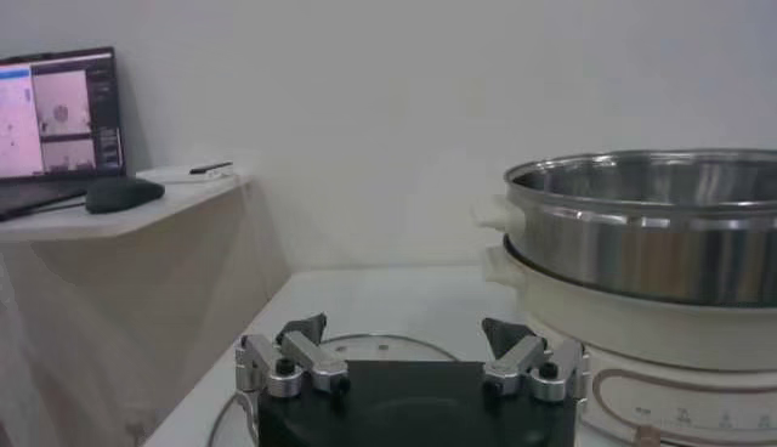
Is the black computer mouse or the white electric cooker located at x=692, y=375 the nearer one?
the white electric cooker
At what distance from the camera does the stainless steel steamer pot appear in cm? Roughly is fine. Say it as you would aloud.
twenty-seven centimetres
